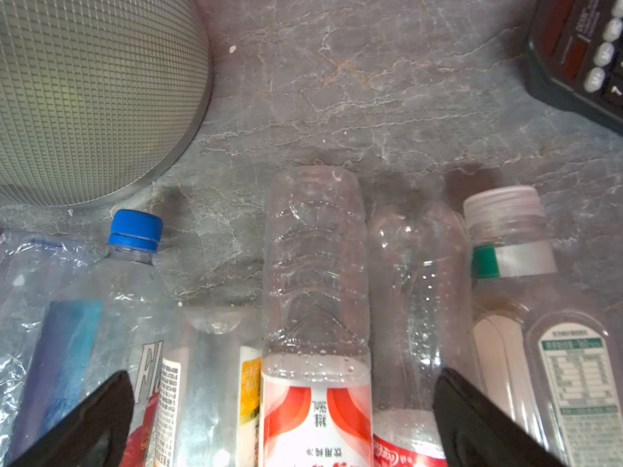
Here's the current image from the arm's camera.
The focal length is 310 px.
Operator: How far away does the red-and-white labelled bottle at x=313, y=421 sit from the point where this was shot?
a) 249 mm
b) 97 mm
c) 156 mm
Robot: c
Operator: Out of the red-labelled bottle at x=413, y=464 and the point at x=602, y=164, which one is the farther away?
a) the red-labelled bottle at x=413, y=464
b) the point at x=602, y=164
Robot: b
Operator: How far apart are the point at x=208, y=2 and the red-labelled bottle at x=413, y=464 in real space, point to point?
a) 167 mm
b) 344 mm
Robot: b
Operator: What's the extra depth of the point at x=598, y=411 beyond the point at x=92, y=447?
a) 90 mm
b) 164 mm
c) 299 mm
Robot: a
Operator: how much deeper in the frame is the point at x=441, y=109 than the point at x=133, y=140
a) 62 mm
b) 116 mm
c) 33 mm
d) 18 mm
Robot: a
